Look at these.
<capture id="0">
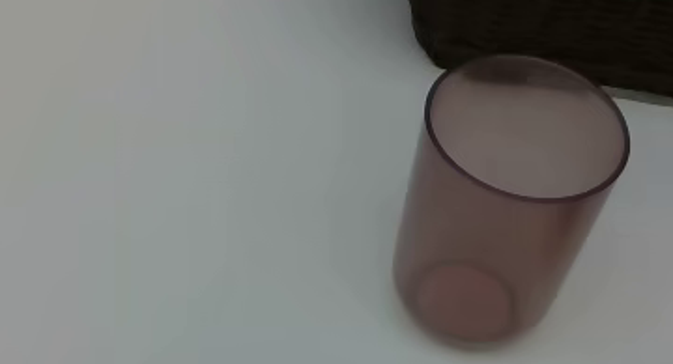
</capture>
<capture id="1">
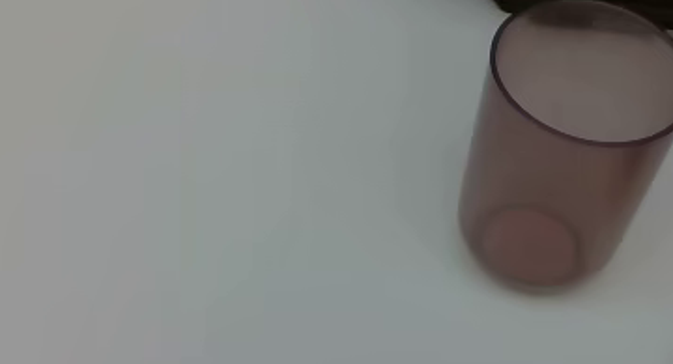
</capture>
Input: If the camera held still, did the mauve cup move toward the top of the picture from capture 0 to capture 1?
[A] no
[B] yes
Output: [B] yes
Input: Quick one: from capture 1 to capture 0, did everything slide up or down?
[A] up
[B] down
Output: [B] down
